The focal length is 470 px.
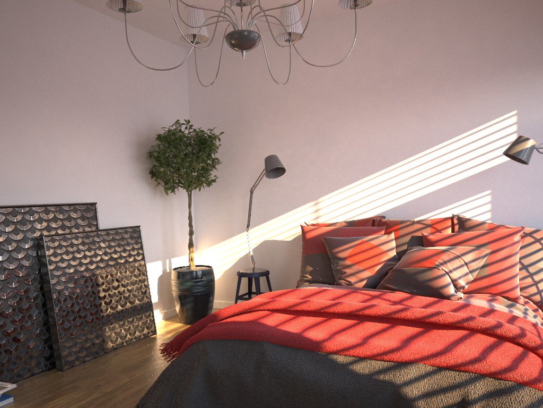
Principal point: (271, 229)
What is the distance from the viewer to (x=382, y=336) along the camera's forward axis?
2378 millimetres

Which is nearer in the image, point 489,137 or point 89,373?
point 89,373

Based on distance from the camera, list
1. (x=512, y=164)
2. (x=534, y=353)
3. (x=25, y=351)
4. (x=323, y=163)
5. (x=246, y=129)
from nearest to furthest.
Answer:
(x=534, y=353)
(x=25, y=351)
(x=512, y=164)
(x=323, y=163)
(x=246, y=129)

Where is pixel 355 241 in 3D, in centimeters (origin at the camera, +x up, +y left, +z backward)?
(-9, -68, -383)

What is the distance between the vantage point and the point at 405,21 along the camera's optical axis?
13.7 feet

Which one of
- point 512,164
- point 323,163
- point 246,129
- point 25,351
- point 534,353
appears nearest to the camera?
point 534,353

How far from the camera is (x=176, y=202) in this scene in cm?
511

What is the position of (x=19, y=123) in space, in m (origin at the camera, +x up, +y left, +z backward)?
(0.79, 1.87, -3.47)

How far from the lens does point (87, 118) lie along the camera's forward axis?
4.03 metres

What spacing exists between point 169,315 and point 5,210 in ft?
7.02

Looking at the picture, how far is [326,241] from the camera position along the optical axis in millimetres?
3878

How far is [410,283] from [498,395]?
1344mm

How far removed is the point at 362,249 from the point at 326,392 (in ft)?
5.61

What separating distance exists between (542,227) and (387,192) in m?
1.29

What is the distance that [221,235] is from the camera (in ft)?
17.2

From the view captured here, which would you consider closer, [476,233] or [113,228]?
[476,233]

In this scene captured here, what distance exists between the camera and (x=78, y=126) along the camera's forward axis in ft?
12.9

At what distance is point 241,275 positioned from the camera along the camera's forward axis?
183 inches

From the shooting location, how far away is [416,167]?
4.23m

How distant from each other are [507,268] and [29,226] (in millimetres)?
3448

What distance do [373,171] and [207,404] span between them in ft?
8.97

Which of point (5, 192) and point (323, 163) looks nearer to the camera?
point (5, 192)

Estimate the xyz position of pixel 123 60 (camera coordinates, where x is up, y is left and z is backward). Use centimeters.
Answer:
(158, 139, -440)
